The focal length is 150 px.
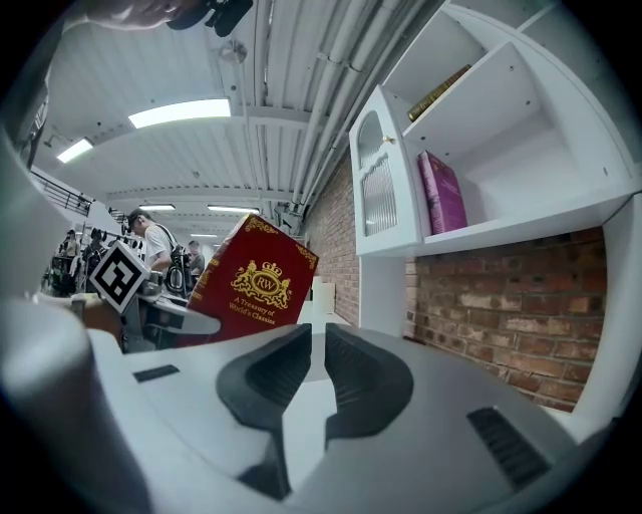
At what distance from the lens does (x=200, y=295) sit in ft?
0.625

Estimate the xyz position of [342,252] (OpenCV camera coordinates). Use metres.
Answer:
(0.207, -0.009, 1.504)

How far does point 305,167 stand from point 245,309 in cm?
207.7

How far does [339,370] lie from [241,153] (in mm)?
2682

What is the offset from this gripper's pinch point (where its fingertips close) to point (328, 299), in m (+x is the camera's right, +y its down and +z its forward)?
(0.080, 0.452, 1.506)

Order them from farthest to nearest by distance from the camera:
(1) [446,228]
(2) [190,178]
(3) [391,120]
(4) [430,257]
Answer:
(2) [190,178], (4) [430,257], (3) [391,120], (1) [446,228]

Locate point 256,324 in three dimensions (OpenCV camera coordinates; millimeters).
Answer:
(-108, 117, 225)

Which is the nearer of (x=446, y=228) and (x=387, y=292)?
(x=446, y=228)

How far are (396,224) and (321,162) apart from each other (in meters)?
1.717

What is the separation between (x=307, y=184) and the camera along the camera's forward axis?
219.1 centimetres

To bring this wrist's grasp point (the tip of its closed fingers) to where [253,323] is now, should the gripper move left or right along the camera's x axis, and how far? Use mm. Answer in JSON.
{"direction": "left", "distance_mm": 105}

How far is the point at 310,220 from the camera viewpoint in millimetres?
3148

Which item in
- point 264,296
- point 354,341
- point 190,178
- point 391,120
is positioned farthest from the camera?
point 190,178

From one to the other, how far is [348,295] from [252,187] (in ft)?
9.326

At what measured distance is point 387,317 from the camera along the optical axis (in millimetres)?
586

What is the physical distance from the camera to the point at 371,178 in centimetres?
50.3

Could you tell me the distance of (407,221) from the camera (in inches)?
13.18

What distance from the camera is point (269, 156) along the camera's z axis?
2039 mm

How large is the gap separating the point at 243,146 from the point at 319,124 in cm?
119.2

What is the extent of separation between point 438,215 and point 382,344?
36.1 centimetres

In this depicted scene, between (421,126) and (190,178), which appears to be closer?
(421,126)

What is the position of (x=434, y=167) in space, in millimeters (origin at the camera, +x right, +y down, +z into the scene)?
(299, -228, 315)

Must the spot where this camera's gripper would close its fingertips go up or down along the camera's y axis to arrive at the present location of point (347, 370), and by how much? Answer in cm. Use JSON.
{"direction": "down", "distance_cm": 1.9}

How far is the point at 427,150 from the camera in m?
0.366

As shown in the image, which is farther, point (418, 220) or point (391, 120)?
point (391, 120)

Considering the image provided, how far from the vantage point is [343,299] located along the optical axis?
56.08 inches

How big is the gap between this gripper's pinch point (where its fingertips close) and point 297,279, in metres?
0.178
